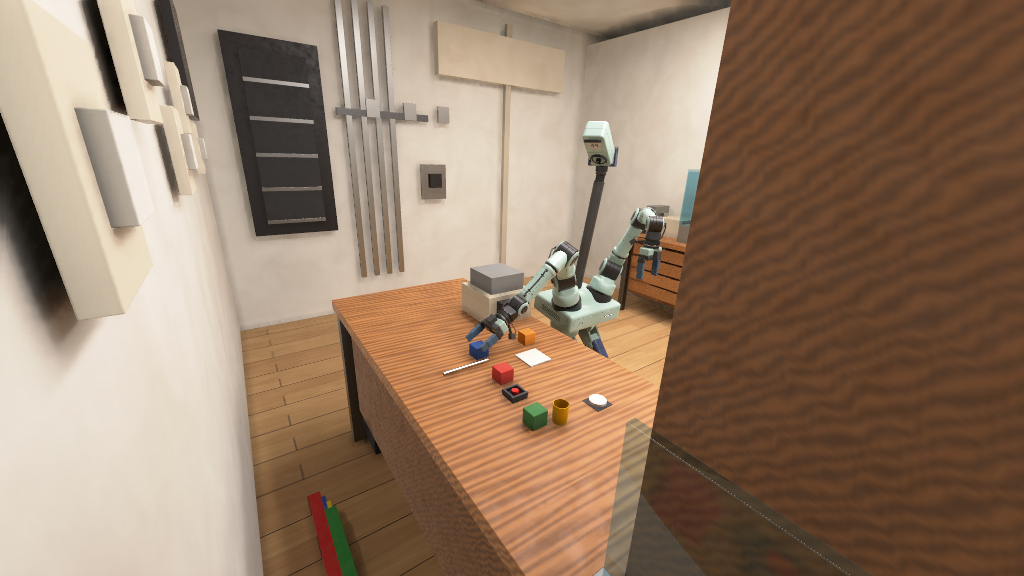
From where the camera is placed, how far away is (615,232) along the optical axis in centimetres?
477.0

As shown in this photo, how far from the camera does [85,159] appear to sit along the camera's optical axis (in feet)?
1.04

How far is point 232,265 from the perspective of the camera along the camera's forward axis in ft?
10.71

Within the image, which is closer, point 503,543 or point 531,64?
point 503,543

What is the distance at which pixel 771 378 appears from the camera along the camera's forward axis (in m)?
0.45

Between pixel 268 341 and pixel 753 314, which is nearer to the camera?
pixel 753 314

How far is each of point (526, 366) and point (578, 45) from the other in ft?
15.14

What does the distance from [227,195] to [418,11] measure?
7.672 feet

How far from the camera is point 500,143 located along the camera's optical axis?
440.6 centimetres

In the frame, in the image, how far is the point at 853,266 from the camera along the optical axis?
369mm

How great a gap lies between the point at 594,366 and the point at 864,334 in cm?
108.7

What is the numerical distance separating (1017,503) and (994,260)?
19.8 cm

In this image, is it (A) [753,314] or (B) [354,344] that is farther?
(B) [354,344]

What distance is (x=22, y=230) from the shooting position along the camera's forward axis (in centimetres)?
31.3

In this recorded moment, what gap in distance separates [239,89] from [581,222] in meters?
3.84

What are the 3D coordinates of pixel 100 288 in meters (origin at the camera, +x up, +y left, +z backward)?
(0.000, 0.349, -0.326)

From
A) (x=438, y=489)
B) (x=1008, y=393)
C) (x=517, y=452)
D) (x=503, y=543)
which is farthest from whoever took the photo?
(x=438, y=489)

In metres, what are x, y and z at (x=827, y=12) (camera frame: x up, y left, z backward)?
(0.254, -0.291, -0.354)

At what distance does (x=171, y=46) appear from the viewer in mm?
1730

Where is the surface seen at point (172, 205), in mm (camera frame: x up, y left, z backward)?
(235, 968, -1094)

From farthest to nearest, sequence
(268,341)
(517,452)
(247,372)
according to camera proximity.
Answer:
(268,341) > (247,372) > (517,452)

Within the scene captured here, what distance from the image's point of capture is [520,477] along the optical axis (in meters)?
0.93

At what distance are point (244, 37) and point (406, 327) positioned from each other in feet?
9.10
